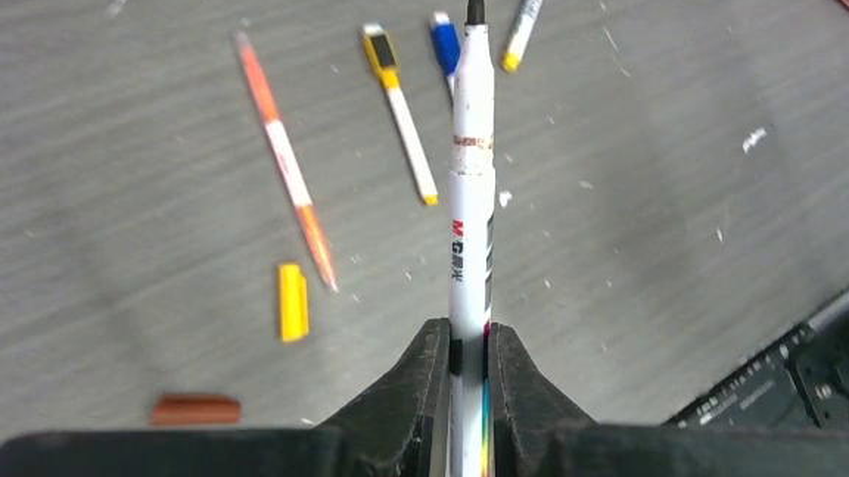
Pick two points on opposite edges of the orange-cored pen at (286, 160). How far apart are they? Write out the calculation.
Real size ≈ 15.6 cm
Edges: (238, 31), (335, 290)
Size in the image = √((335 − 238)² + (290 − 31)²) = 277 px
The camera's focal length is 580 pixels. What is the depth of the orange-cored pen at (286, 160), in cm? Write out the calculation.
Distance from the camera = focal length × real size / size in the image = 580 × 15.6 / 277 = 32.7 cm
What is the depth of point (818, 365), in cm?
46.3
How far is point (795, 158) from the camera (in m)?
0.49
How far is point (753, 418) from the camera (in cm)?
44.3
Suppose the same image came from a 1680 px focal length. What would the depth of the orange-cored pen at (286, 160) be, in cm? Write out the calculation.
Distance from the camera = focal length × real size / size in the image = 1680 × 15.6 / 277 = 94.6 cm
